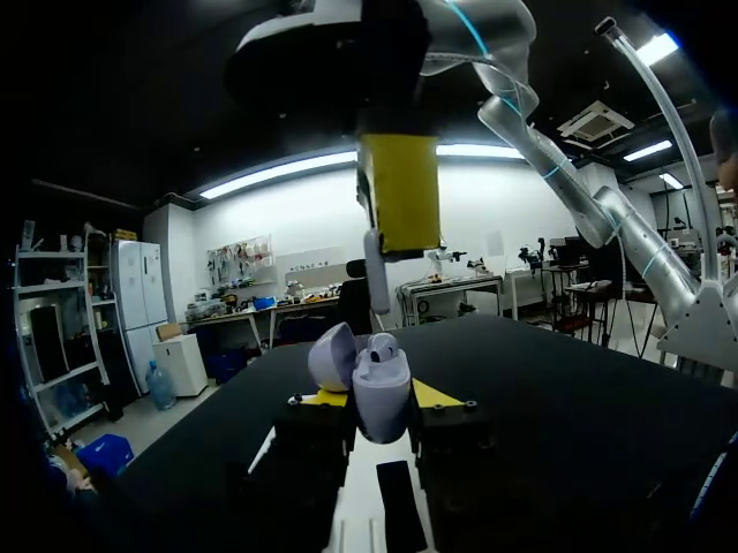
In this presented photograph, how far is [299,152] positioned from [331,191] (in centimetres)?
74.0

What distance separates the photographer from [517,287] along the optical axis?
322.3cm

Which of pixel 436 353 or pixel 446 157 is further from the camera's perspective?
pixel 446 157

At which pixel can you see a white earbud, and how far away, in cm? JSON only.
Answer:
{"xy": [377, 273], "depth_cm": 8.6}

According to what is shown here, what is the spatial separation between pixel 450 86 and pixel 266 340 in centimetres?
400.3

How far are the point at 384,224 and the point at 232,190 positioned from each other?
160.96 inches

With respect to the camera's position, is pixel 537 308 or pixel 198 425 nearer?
pixel 198 425

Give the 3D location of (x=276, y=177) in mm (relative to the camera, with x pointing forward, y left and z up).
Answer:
(3057, 1625, 1655)

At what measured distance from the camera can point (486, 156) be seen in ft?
10.453

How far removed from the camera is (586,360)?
27.0cm

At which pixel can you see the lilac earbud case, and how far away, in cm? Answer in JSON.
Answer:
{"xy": [381, 398], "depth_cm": 8.6}

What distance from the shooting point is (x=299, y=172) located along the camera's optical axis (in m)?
3.023

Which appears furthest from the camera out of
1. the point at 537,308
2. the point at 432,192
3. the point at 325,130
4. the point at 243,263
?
the point at 537,308

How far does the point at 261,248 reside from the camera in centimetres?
302.1

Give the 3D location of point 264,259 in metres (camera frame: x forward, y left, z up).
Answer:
(3.022, 1.664, 0.413)

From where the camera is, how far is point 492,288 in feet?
8.117

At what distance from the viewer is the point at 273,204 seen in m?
3.067

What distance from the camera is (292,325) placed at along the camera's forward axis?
2.433 metres

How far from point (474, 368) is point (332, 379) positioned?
1.078 ft
